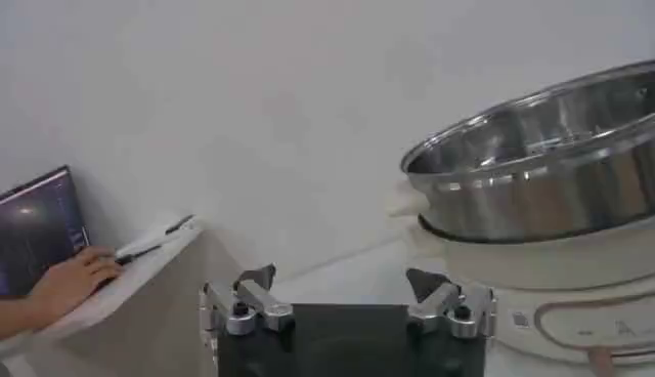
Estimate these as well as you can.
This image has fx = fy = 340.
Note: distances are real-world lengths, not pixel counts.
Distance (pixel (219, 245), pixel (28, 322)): 38 cm
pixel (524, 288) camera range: 32 cm
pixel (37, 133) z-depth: 78 cm
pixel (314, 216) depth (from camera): 78 cm
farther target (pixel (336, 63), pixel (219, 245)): pixel (219, 245)
